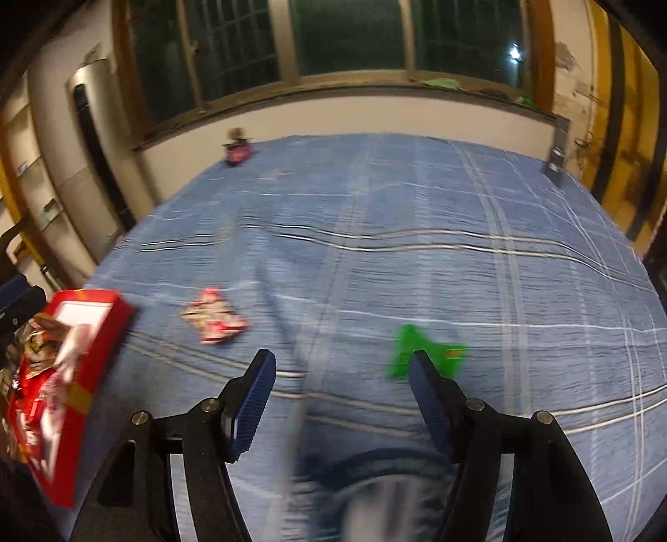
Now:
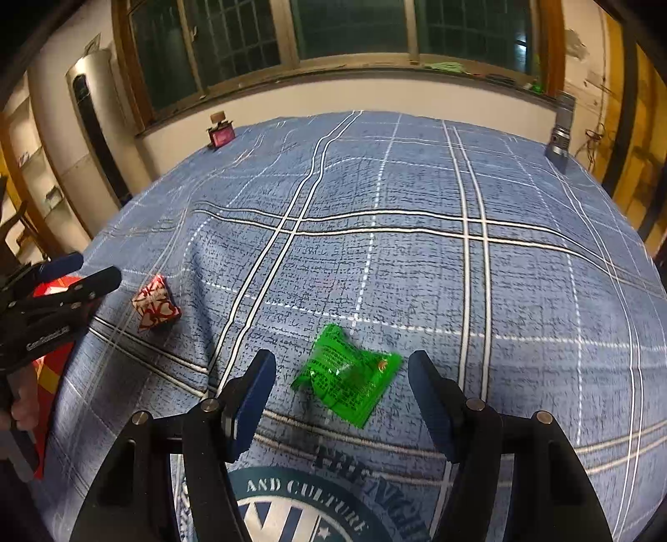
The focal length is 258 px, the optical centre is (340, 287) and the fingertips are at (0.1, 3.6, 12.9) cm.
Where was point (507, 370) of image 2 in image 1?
[538, 349]
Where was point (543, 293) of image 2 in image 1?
[557, 291]
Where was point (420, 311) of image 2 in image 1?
[470, 310]
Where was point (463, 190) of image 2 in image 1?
[488, 212]
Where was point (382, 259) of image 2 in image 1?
[436, 270]
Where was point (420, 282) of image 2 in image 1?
[468, 287]
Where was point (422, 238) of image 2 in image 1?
[464, 253]
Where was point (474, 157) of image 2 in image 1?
[491, 181]
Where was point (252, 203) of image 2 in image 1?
[303, 221]
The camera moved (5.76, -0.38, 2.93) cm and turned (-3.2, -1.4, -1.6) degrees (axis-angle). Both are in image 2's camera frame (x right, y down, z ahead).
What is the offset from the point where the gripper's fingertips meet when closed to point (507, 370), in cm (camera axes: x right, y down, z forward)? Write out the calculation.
Same point in image 1: (538, 349)
Lens distortion: too large to triangulate
Depth: about 11.9 cm
Right of the camera: about 9.6 cm
Down from the camera: about 4.7 cm
From the fingertips = (right, down, depth) - fingertips = (9.6, 4.7, 11.9) - (0.1, 3.6, 12.9) = (9.5, 1.1, -1.0) cm
Between the fingers? no
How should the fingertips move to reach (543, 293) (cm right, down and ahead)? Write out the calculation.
Same point in image 1: (557, 291)
Lens distortion: too large to triangulate
Depth: about 13.2 cm
Right of the camera: about 13.5 cm
Down from the camera: about 0.4 cm
From the fingertips = (right, down, depth) - fingertips = (13.5, 0.4, 13.2) - (0.1, 3.6, 12.9) = (13.4, -3.2, 0.3) cm
Between the fingers? no
